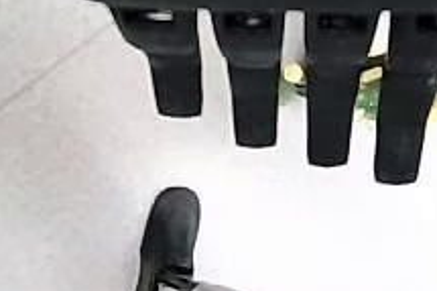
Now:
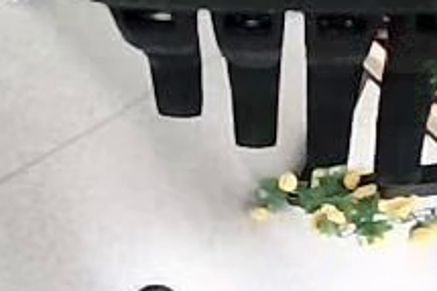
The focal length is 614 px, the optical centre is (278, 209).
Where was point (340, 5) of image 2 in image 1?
on the gripper
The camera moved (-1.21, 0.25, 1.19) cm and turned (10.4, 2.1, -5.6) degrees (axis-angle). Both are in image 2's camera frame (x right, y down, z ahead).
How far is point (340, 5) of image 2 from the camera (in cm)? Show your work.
Match in image 1: it moves with the camera, so can't triangulate
Depth by eye ≈ 8.2 cm
